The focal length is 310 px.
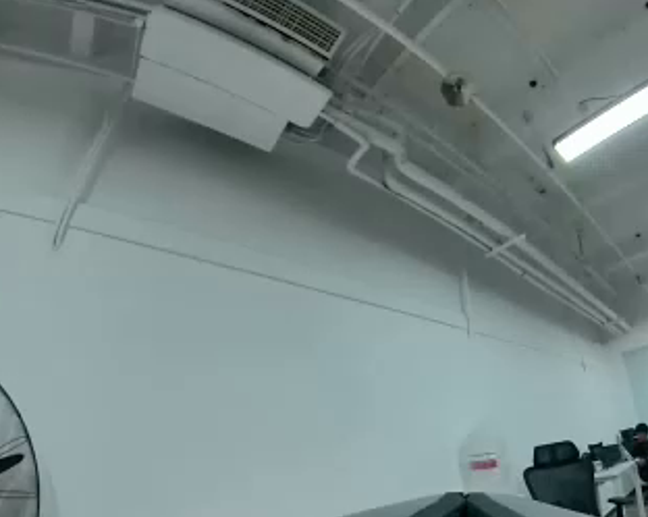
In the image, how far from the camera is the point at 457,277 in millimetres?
2471

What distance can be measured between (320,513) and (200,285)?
45.60 inches

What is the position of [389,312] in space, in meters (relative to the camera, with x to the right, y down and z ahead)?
(0.395, 0.331, 1.931)

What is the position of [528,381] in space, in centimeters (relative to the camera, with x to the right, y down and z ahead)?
(176.7, 105.8, 220.9)

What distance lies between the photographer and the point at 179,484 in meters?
1.05

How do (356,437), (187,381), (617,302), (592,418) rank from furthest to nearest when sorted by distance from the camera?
(617,302) > (592,418) > (356,437) > (187,381)

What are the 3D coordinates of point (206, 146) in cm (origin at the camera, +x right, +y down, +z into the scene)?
(-70.6, -66.1, 198.4)

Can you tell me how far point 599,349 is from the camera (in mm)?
3382

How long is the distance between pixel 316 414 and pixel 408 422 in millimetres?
549

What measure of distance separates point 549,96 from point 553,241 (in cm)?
169.0

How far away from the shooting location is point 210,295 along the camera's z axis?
5.014 feet

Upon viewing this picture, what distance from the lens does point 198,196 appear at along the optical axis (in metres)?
1.78

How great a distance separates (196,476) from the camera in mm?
1088

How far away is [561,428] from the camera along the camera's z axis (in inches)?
81.89

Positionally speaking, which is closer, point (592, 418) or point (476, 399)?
point (476, 399)

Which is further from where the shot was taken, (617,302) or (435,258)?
(617,302)

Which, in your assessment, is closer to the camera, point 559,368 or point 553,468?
point 553,468

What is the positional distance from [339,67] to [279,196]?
80.0 centimetres

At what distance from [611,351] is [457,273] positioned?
12.223 ft

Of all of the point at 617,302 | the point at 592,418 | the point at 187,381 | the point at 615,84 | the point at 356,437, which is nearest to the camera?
the point at 187,381

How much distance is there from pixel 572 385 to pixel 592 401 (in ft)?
2.08

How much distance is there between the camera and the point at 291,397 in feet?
4.63

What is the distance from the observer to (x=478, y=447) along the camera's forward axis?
1.45 meters
